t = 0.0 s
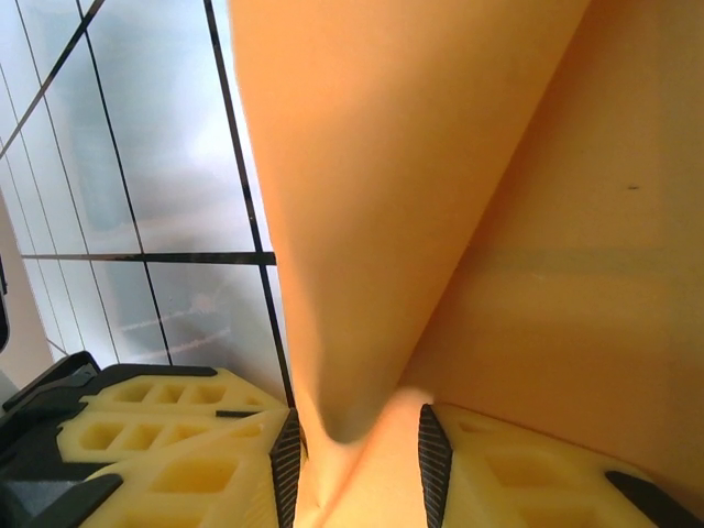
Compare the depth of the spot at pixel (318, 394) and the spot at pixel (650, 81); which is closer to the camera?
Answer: spot at pixel (650, 81)
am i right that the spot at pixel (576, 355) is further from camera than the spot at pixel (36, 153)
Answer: no
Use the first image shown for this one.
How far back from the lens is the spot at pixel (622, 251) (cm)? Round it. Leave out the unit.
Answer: 6
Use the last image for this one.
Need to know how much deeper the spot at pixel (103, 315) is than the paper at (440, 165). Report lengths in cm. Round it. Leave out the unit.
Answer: 21
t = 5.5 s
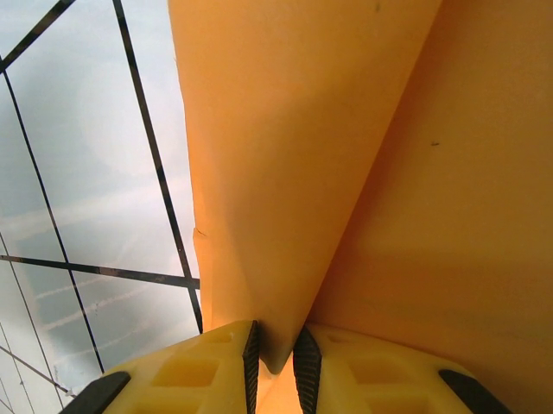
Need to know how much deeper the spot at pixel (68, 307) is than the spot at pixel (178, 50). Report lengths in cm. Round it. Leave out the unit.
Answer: 11
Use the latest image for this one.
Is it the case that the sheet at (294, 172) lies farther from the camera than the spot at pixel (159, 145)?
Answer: no
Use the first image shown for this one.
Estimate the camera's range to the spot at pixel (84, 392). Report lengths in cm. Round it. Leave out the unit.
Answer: 14
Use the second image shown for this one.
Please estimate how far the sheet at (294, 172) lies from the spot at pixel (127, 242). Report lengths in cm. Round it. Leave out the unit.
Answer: 9
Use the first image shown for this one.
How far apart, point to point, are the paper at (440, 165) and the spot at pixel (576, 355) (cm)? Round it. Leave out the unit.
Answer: 4
